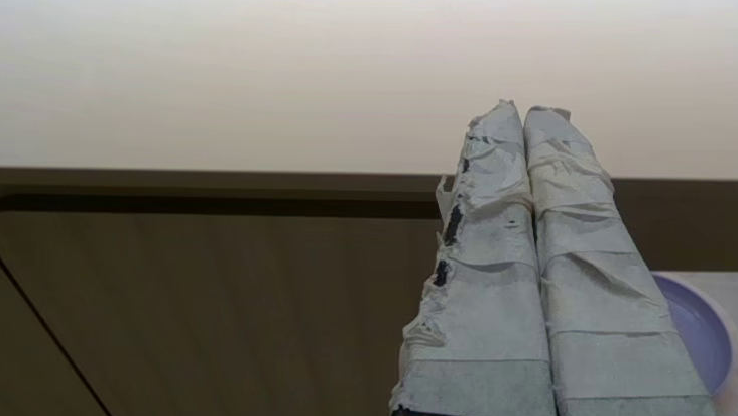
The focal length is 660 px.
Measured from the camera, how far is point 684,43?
18.35 inches

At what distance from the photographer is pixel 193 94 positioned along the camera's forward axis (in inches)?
18.18

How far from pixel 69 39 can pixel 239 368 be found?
0.282 m

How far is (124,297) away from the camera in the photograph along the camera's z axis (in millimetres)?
493

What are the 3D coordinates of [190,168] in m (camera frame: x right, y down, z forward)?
(-0.105, -0.024, 0.410)

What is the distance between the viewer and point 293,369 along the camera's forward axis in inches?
21.29

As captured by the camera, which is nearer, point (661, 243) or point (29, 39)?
point (661, 243)

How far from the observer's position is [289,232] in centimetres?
42.7

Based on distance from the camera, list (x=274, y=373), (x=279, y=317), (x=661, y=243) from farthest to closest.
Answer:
(x=274, y=373), (x=279, y=317), (x=661, y=243)

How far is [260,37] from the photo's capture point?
508mm

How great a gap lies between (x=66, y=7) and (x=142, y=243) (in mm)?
236

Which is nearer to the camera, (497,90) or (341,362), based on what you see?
(497,90)

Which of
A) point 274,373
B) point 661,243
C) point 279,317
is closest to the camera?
point 661,243

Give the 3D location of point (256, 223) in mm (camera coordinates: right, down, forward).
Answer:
(-68, 9, 424)

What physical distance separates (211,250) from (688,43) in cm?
37.7

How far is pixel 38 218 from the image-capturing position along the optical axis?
0.443 meters

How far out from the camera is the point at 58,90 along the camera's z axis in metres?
0.477

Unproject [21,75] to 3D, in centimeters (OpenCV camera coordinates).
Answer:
(-24.1, -9.4, 49.4)

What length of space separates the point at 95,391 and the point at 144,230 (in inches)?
8.94

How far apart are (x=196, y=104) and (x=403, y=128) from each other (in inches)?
5.57

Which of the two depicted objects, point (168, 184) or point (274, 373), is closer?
point (168, 184)

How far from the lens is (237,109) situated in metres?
0.447

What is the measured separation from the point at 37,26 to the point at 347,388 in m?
0.374
